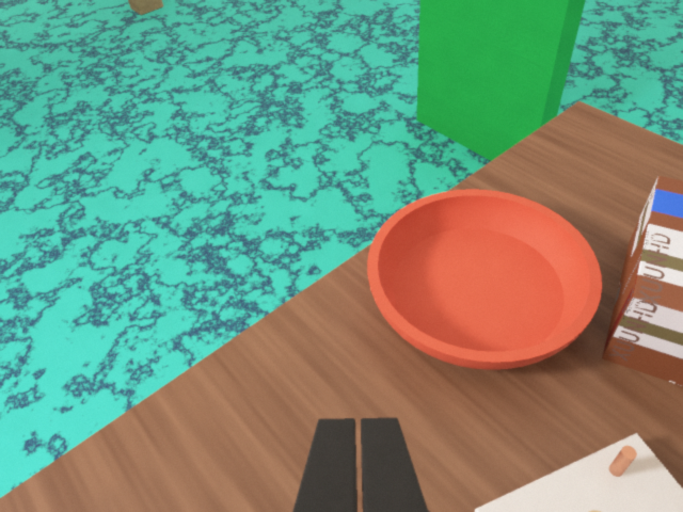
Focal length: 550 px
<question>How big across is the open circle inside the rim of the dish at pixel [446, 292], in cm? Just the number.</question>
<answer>8</answer>
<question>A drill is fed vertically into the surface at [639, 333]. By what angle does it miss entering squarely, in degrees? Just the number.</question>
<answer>90</answer>
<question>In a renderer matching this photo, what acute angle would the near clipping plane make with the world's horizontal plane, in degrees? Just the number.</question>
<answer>43</answer>
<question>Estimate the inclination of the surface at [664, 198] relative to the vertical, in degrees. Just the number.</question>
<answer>90</answer>
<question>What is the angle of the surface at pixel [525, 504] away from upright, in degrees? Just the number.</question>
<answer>90</answer>
